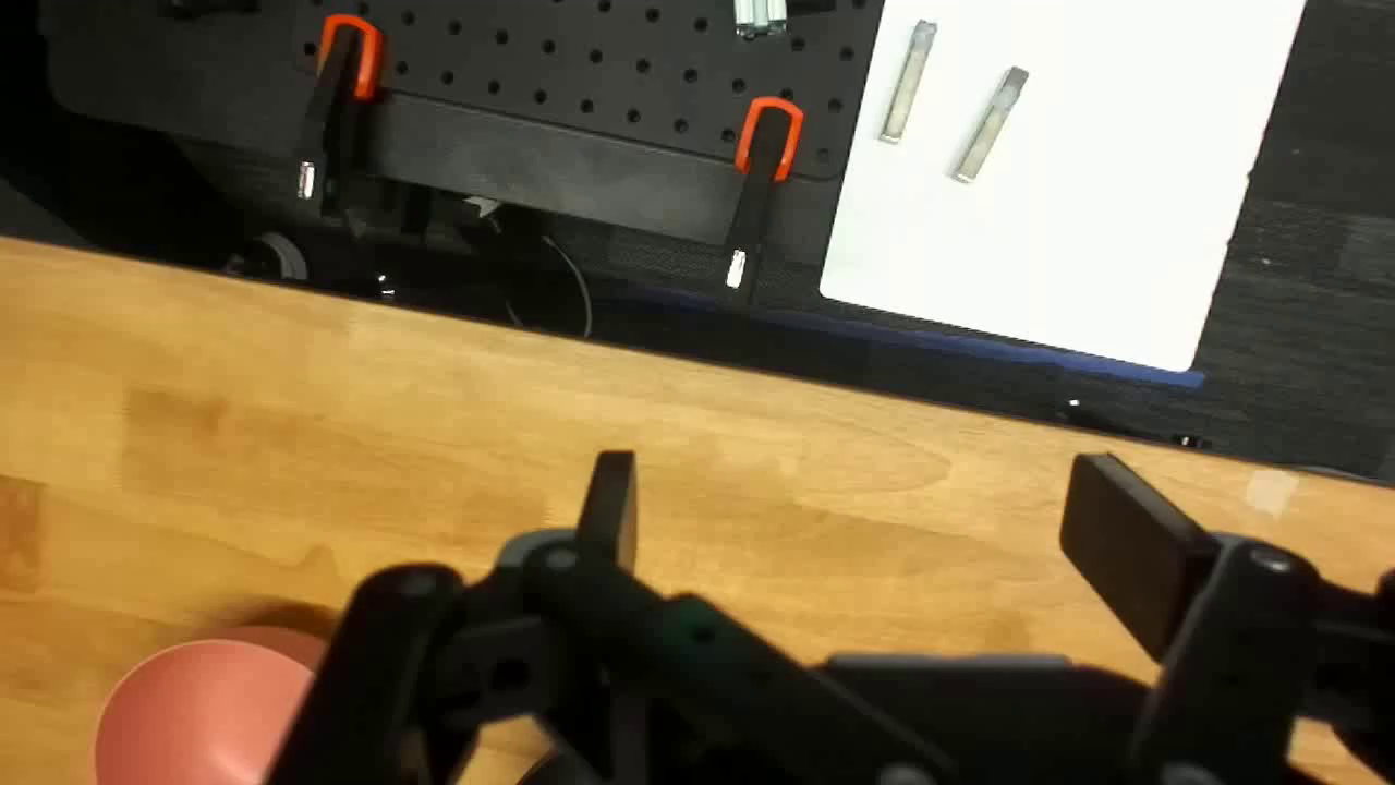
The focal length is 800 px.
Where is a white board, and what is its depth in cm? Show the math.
Position in the image: (1045, 218)
Edges: (862, 103), (1245, 189)
Size in the image = √((1245 − 862)² + (189 − 103)²) = 393 px
Real size ≈ 20.7 cm
Depth = focal length × real size / size in the image = 800 × 20.7 / 393 = 42.1 cm
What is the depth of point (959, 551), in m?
0.46
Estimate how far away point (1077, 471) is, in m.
0.16
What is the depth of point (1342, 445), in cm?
118.9
